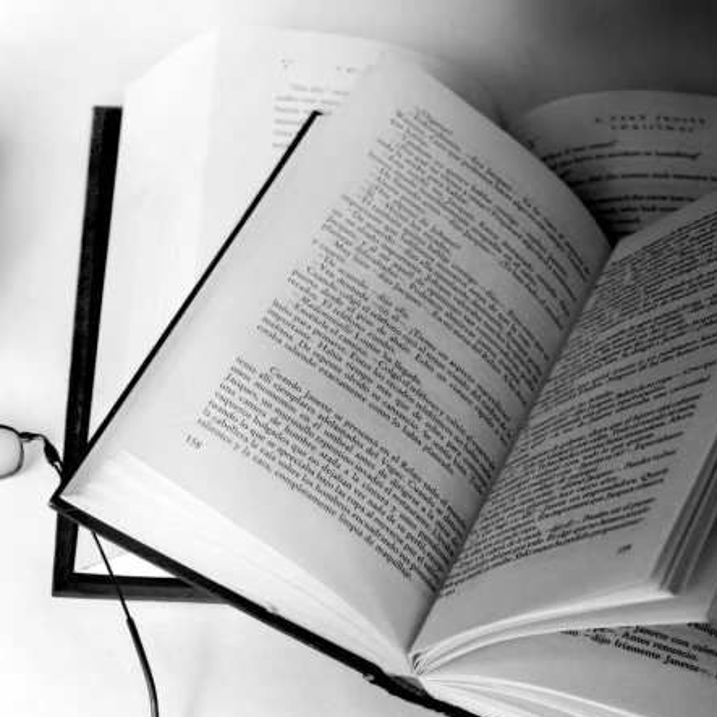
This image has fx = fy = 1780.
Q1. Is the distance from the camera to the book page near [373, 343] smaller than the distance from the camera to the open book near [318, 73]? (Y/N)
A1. Y

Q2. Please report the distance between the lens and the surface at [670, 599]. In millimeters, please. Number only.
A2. 476

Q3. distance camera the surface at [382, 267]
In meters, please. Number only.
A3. 0.559

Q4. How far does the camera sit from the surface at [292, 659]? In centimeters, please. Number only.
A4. 58.3

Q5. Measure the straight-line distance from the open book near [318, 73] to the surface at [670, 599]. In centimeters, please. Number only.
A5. 25.7

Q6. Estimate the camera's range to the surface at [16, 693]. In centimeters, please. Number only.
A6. 56.9

